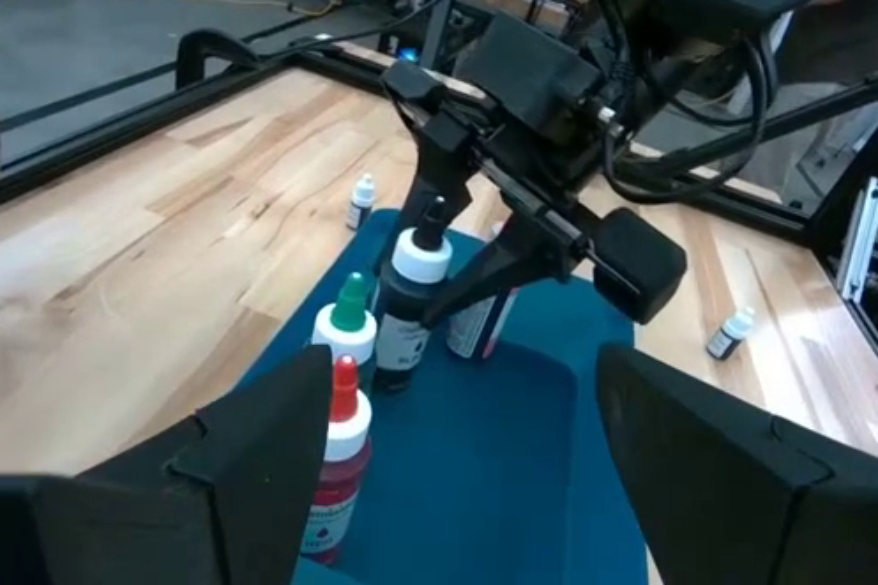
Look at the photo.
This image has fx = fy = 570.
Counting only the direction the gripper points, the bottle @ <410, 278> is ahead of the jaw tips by 0.175 m.
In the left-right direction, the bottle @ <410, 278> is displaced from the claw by 0.014 m to the left.
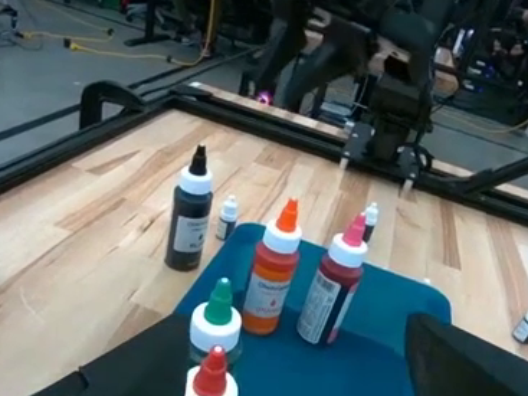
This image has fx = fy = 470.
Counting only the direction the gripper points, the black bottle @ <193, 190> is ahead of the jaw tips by 0.295 m.
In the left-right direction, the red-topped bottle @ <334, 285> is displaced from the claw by 0.047 m to the right.
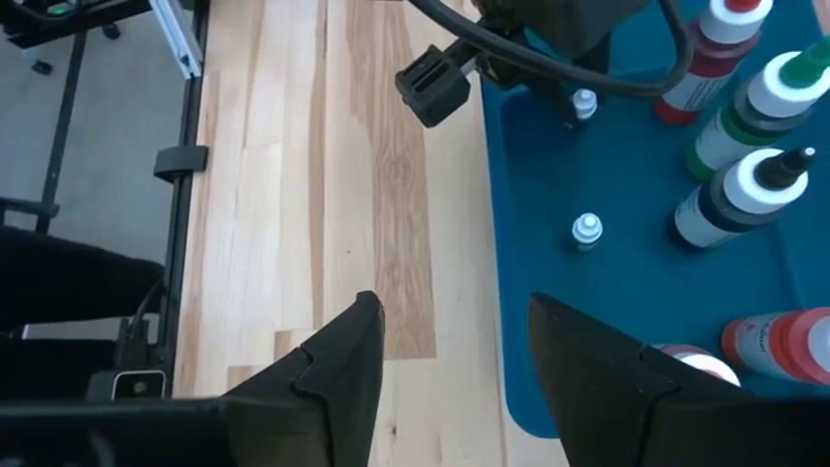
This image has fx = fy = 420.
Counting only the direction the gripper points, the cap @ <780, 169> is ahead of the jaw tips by 0.079 m.
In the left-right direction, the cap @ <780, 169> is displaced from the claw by 0.143 m to the right.
